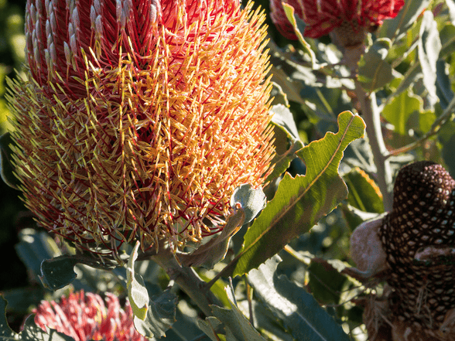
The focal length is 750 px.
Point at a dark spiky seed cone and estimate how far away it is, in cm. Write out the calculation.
Pixel: (436, 245)
Opposite edges: (427, 161), (441, 322)
Size in the image = sqrt((441 - 427)^2 + (322 - 161)^2) = 162 px
Physical size ≈ 6.2 cm
Distance = focal length * physical size / size in the image = 750 * 6.2 / 162 = 28.7 cm
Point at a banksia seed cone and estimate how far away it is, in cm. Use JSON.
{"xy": [136, 55], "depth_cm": 26.1}
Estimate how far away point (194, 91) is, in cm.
26.4
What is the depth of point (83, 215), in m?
0.270
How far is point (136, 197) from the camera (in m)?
0.270
